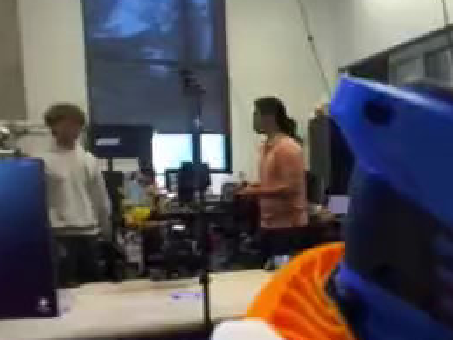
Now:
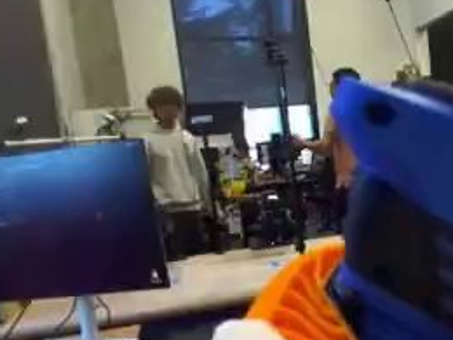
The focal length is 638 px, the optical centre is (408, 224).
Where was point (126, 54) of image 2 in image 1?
[29, 67]
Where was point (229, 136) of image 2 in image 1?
[135, 161]
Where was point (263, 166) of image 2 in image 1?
[170, 194]
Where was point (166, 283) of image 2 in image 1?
[54, 312]
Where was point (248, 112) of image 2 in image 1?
[157, 137]
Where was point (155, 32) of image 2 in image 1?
[65, 46]
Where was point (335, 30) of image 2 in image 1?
[255, 63]
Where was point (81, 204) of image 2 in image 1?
out of view
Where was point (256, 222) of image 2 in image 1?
[158, 252]
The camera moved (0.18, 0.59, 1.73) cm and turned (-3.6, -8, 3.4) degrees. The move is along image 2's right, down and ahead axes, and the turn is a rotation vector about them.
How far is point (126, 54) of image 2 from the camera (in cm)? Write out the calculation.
Match in image 1: (29, 67)
Lens distortion: small
With the camera's turn undone = (29, 67) rotated by (3.6, 8, -3.4) degrees = (127, 55)
Disparity in x = 127 - 126 = 1 px, too small to triangulate
Depth ~ 620.1 cm
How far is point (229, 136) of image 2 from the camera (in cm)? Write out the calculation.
Match in image 1: (135, 161)
Lens distortion: small
With the camera's turn undone = (135, 161) rotated by (3.6, 8, -3.4) degrees = (229, 137)
Disparity in y = 137 - 136 = 1 px, too small to triangulate
Depth ~ 613.9 cm
